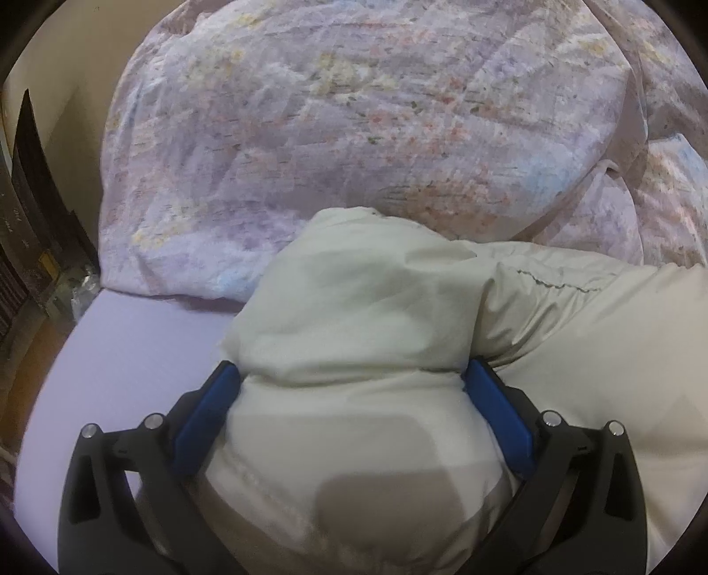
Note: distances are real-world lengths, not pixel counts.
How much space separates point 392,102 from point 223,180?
0.382ft

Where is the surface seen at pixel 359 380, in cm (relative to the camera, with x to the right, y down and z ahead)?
(0.3, 3.3, 9.5)

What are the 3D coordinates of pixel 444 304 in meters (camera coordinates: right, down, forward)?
(0.034, 0.006, 0.097)

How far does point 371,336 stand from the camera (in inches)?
3.83

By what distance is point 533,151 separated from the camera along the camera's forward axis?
105 mm

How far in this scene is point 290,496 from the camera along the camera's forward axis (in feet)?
0.224

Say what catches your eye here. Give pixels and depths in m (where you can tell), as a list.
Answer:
- cream padded jacket [367, 309]: 0.101 m
- pale lilac sheet [110, 336]
- wooden floor [26, 367]
- bulky floral duvet [354, 110]: 0.117 m

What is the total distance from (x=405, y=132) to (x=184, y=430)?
0.153m

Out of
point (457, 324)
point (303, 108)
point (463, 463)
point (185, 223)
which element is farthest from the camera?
point (185, 223)

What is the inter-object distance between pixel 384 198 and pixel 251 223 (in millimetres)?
90

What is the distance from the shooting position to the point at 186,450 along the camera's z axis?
0.061 m

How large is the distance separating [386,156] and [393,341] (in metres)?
0.089

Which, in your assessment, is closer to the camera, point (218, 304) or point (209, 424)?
point (209, 424)

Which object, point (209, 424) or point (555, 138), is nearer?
point (209, 424)

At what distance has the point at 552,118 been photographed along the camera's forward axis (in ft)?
0.318

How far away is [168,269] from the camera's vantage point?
18.2cm

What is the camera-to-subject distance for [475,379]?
0.100 meters

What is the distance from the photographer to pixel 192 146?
14.9 cm
